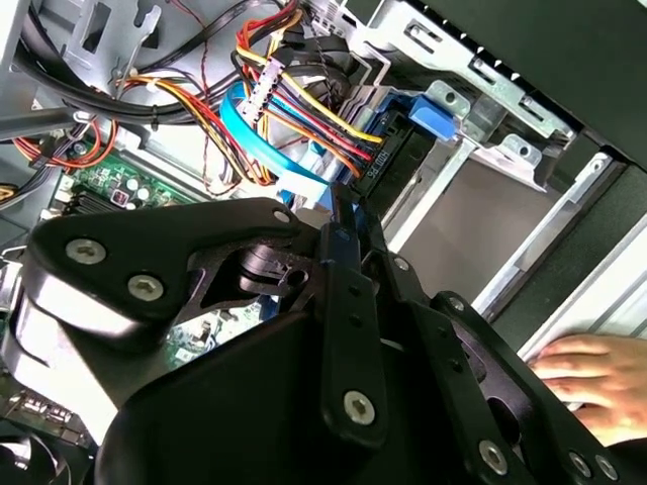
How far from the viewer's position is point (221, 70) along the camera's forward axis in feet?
0.909

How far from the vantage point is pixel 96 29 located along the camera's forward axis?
0.218m

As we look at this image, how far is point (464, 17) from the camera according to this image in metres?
0.122

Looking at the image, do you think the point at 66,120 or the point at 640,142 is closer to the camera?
the point at 640,142

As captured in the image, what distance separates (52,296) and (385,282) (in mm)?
81

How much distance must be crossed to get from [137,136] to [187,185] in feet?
0.156

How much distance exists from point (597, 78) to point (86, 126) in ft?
0.925

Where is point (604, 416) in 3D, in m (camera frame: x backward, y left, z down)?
(-0.337, -0.240, 0.150)

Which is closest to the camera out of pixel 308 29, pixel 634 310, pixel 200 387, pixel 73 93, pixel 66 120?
pixel 200 387

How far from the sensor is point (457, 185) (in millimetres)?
283

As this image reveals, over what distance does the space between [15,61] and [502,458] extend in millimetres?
222

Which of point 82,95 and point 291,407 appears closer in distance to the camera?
point 291,407

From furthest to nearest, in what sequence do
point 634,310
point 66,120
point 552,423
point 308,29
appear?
point 634,310 > point 66,120 > point 308,29 > point 552,423

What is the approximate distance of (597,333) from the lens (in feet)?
1.225

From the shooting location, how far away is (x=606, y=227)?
14.6cm

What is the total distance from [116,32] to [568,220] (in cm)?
24.3

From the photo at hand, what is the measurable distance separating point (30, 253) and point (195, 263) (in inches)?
1.18

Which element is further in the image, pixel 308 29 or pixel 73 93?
pixel 308 29

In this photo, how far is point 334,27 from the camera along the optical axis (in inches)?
9.21

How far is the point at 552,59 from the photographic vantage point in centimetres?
12.6

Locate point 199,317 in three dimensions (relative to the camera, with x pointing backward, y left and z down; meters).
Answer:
(-0.337, 0.104, 0.065)

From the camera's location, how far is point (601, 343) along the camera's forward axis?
0.358 meters

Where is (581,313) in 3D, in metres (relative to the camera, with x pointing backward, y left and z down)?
(-0.366, -0.240, 0.068)
